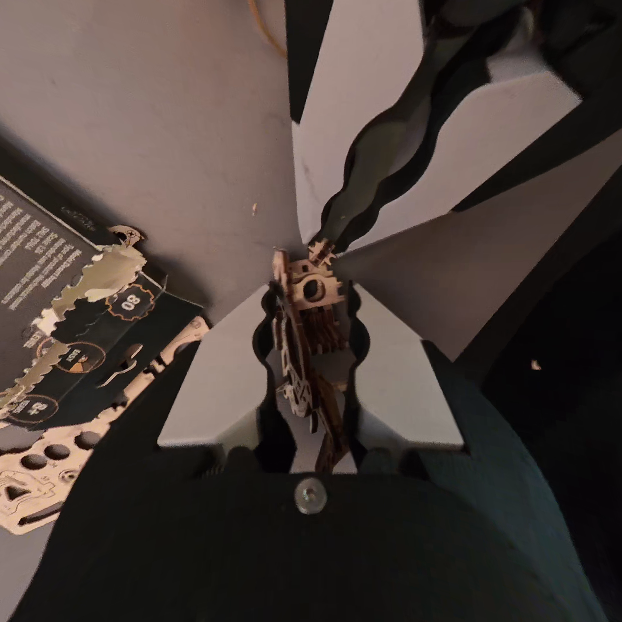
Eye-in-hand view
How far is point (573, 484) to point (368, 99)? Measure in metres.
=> roughly 0.253 m
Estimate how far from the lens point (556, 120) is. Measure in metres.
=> roughly 0.070 m
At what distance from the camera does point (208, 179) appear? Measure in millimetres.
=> roughly 130 mm
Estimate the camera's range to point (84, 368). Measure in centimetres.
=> roughly 12.0 cm
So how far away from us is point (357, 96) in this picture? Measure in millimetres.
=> roughly 75 mm
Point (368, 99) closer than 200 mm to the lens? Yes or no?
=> yes
